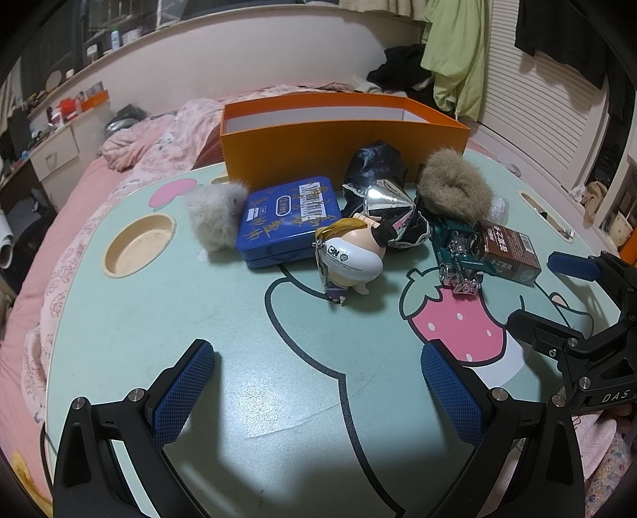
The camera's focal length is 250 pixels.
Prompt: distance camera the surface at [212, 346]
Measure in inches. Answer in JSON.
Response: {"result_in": 4.2}

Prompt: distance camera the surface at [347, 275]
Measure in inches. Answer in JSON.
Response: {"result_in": 4.3}

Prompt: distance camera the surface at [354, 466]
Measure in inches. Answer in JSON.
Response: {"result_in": 3.0}

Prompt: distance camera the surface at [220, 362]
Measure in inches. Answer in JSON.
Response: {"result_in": 4.2}

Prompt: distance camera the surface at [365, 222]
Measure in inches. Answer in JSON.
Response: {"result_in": 4.5}

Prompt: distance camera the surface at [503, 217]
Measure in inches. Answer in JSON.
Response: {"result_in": 6.1}

